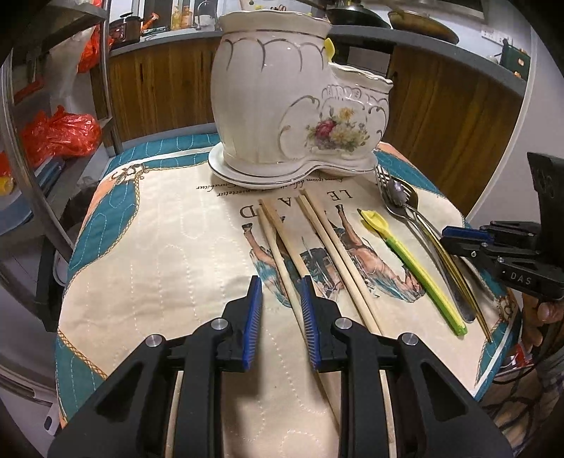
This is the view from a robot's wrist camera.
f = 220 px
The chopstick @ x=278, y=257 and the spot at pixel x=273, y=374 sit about 77 mm from each other.
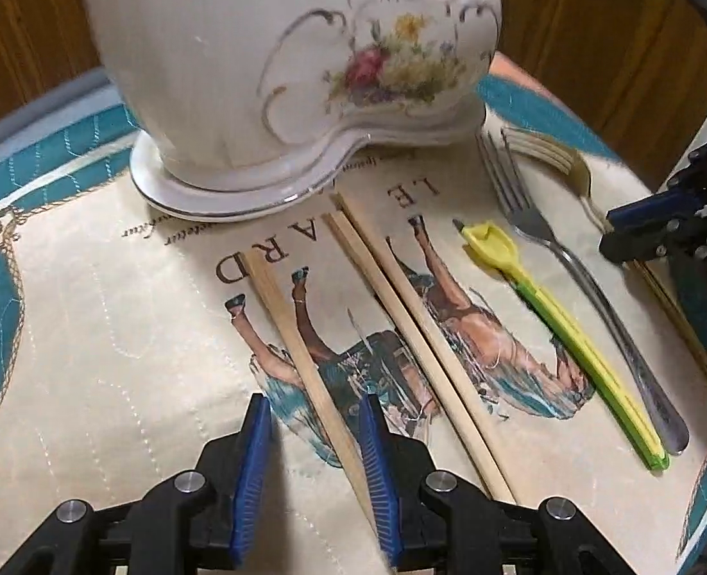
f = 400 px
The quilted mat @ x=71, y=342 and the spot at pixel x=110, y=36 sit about 113 mm from each other.
